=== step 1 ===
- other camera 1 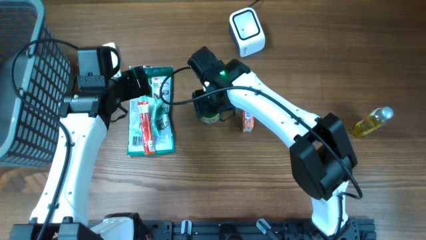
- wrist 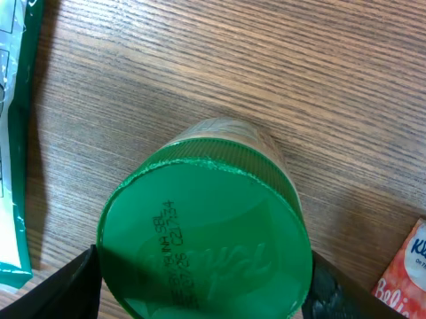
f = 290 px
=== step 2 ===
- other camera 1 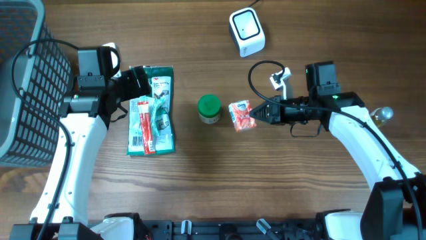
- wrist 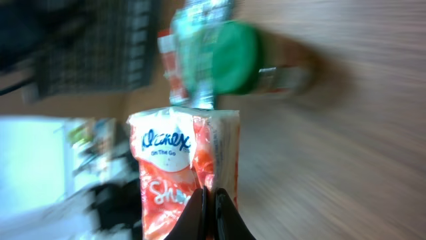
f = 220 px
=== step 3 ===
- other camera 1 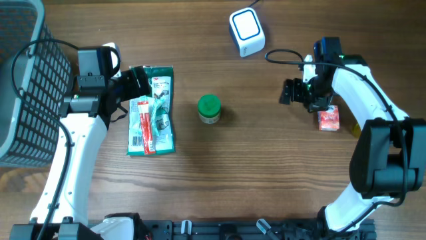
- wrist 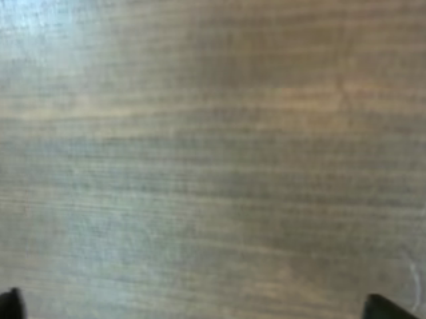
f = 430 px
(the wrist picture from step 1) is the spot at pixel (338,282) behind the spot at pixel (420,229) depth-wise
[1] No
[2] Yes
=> [1]
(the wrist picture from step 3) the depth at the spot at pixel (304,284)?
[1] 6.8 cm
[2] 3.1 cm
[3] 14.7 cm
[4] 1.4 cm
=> [3]
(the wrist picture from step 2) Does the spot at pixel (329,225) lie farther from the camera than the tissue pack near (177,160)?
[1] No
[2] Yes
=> [2]
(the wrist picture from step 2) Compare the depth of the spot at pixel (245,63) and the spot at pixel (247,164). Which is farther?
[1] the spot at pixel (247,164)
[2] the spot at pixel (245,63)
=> [1]
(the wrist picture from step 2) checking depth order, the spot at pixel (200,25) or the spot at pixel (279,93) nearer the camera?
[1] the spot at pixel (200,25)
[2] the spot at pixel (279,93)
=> [2]
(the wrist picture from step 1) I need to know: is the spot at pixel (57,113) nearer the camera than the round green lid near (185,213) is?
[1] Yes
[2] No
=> [2]
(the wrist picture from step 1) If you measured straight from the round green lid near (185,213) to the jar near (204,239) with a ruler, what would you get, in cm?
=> 1.0 cm
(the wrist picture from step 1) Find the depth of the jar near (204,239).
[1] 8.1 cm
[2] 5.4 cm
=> [1]
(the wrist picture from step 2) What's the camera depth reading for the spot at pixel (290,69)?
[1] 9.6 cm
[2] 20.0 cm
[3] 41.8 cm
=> [2]
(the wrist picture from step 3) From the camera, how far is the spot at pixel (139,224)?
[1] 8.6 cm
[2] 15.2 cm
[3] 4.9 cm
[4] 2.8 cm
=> [2]
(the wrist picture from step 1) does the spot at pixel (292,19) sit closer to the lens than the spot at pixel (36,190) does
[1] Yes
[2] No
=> [1]
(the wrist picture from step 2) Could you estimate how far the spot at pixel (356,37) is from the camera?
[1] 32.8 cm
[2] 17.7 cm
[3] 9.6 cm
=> [2]
